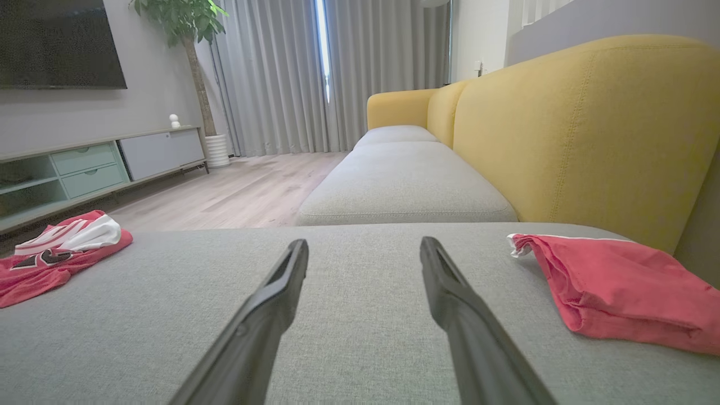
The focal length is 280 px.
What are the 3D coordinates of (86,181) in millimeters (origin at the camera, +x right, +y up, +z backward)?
(-1829, 289, -1783)

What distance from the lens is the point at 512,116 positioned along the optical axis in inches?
29.26

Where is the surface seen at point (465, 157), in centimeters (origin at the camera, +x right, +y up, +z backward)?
(47.9, 31.0, -125.9)

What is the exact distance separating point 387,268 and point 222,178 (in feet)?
9.35

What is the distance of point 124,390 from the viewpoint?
219 mm

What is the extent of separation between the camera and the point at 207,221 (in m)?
1.67

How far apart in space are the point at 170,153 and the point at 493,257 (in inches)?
114.64

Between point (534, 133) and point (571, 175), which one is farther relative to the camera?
point (534, 133)

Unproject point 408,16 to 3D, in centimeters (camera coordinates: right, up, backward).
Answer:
(54.9, 240.9, -313.3)

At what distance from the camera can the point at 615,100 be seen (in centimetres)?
47.7

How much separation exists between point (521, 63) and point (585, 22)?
344 millimetres

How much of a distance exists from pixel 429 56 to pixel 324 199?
331.8cm

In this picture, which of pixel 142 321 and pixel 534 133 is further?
pixel 534 133

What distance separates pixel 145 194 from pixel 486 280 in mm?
2887

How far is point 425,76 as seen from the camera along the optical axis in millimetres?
3354

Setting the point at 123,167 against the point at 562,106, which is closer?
the point at 562,106

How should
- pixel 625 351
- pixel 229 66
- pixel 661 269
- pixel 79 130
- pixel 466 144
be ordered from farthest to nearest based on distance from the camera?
pixel 229 66 > pixel 79 130 > pixel 466 144 > pixel 661 269 > pixel 625 351

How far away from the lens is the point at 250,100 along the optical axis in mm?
3690

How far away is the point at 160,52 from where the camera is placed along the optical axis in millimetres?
2740

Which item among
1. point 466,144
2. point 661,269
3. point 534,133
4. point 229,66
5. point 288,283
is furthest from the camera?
point 229,66

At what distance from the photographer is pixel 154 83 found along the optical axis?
268.1 cm

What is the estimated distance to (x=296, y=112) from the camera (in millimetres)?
3688

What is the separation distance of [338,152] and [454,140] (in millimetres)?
2341
